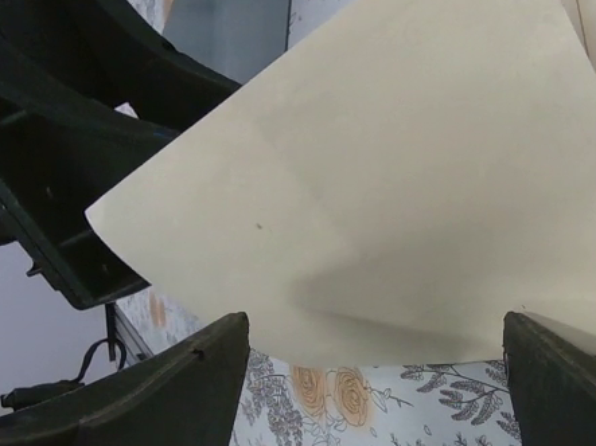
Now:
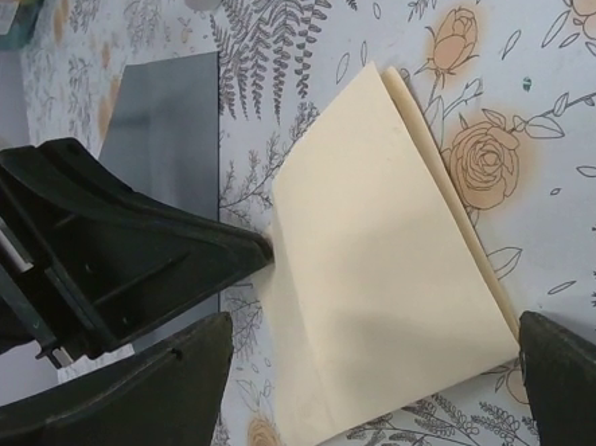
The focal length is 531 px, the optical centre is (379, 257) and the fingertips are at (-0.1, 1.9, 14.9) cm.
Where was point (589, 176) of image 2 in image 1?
out of view
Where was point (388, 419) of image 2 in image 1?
[452, 365]
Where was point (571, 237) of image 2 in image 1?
out of view
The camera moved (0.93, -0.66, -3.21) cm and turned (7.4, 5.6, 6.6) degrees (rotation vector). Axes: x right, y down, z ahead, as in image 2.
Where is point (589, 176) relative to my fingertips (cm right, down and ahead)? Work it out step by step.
In image 1: out of view, so can't triangulate
Depth by eye ≈ 13.4 cm
Right of the camera = (x - centre x) * depth / focal length = (589 - 379) * 13.4 / 531 = 5.3 cm
Down from the camera = (y - centre y) * depth / focal length = (176 - 257) * 13.4 / 531 = -2.0 cm
From the fingertips = (right, down, depth) - fingertips = (5.3, -2.0, 13.4) - (-0.1, 1.9, 14.9) = (5.4, -3.9, -1.5) cm
Between the fingers? no
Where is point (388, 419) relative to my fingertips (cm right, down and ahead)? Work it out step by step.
In image 1: (452, 365)
Lens distortion: small
Corrected for the turn = (452, 365) rotated by (-7.4, -5.6, -6.6) degrees = (417, 431)
Shift in x = 417 - 388 = 29 px
Pixels from centre = 417 - 379 = 38 px
Depth = (focal length * move right - pixels from centre * move ahead) / shift = (531 * 0.93 - 38 * (-3.21)) / 29 = (493.83 - (-121.98)) / 29 = 615.81 / 29 = 21.2 cm
Right of the camera = (x - centre x) * depth / focal length = (388 - 379) * 21.2 / 531 = 0.4 cm
Down from the camera = (y - centre y) * depth / focal length = (419 - 257) * 21.2 / 531 = 6.5 cm
From the fingertips = (right, down, depth) - fingertips = (0.4, 6.5, 21.2) - (-0.1, 1.9, 14.9) = (0.5, 4.6, 6.3) cm
Between the fingers? no
